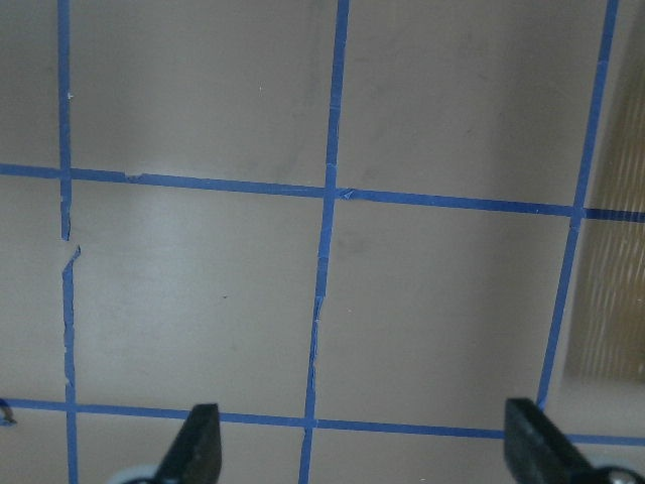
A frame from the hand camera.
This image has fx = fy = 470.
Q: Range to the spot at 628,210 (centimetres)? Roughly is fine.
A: 45 centimetres
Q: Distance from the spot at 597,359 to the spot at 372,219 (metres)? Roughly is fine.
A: 0.27 metres
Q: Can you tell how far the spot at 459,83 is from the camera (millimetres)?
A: 422 millimetres
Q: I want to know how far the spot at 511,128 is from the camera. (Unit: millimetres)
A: 431 millimetres
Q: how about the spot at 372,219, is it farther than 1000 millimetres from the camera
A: no
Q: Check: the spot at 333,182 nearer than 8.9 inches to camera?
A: no
